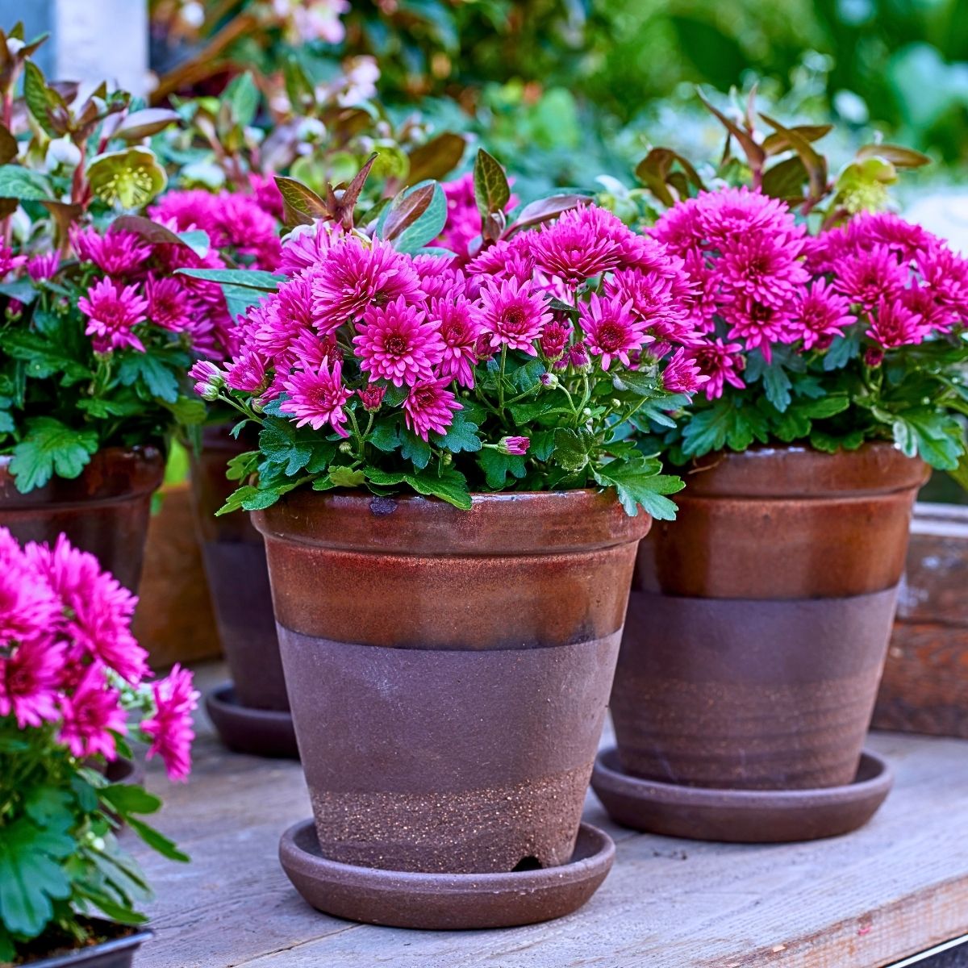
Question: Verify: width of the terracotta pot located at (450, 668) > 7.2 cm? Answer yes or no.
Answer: Yes.

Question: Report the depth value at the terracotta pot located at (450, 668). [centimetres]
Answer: 92.5

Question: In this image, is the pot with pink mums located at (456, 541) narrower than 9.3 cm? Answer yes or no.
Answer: No.

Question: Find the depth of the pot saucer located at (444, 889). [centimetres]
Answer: 94.0

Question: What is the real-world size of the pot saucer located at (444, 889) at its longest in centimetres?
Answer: 14.2

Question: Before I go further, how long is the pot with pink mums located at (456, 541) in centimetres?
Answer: 35.1

